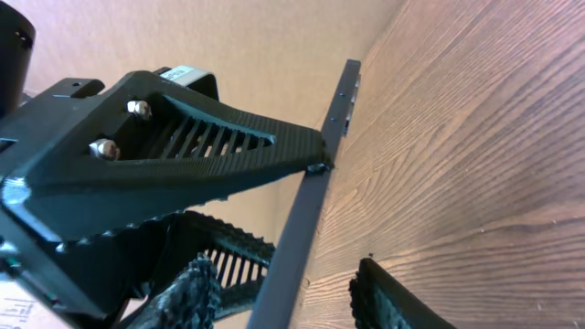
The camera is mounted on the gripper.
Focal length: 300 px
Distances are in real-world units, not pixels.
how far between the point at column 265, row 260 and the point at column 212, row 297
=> That's roughly 65 mm.
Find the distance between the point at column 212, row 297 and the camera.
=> I'd say 86 mm.
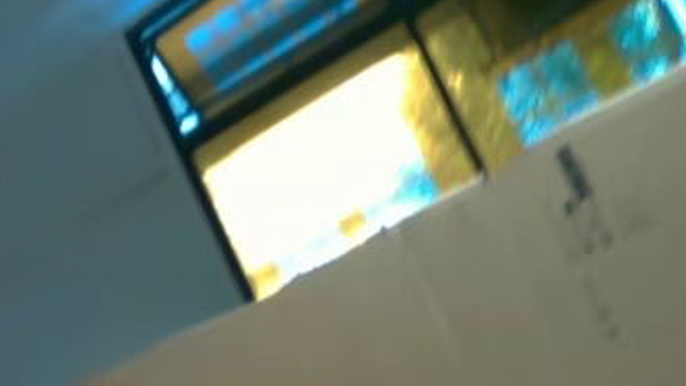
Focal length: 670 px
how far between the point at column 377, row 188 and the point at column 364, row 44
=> That's roughly 662 mm.
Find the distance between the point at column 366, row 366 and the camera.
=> I'd say 906 mm.
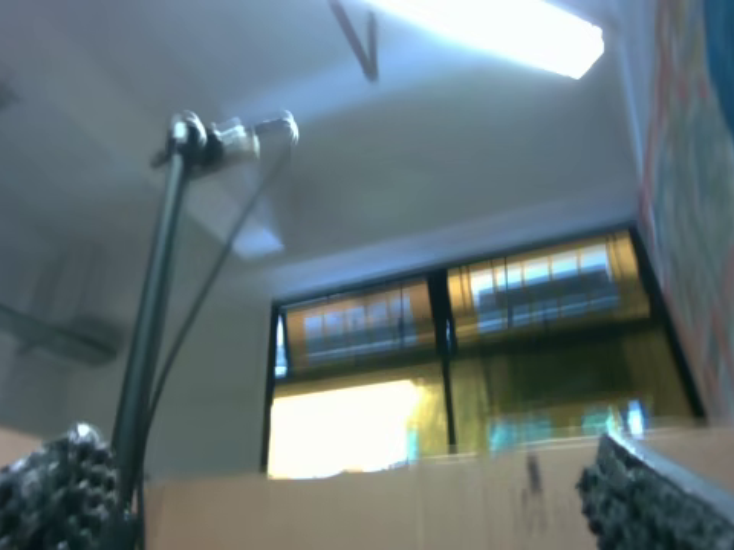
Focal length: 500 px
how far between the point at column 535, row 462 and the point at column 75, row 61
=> That's roughly 2747 mm.
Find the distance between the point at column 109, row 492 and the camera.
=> I'd say 91 mm.
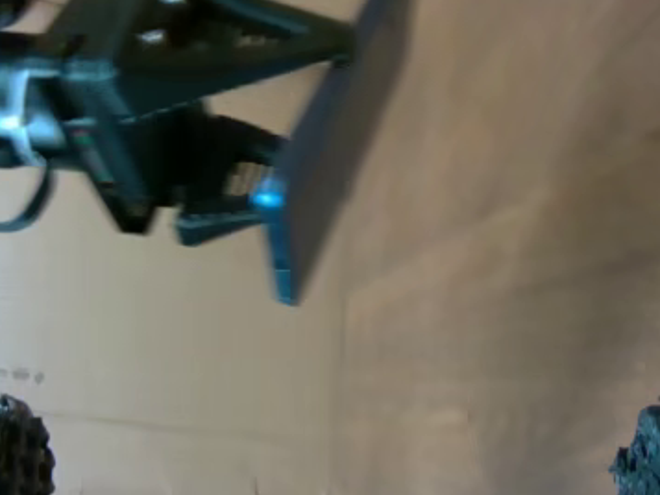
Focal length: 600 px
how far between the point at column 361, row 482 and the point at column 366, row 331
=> That's roughly 193 mm.
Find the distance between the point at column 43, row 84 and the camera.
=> I'd say 193 mm.
